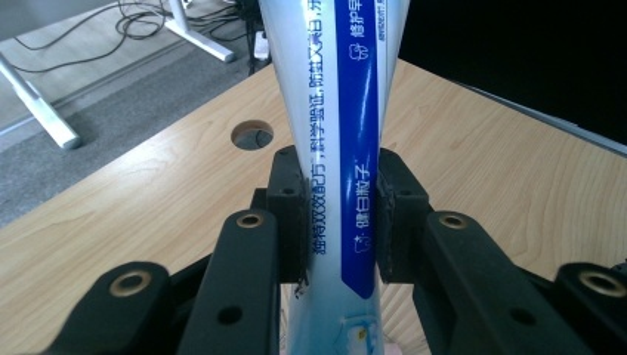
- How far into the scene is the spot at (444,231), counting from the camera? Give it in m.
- About 0.073 metres.
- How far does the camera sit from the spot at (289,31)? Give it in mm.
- About 87 millimetres.
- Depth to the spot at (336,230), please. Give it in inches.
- About 3.5 inches.
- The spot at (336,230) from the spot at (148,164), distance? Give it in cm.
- About 31.1 centimetres.
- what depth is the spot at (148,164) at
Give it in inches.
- About 13.3 inches.
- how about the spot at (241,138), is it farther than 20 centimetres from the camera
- Yes.
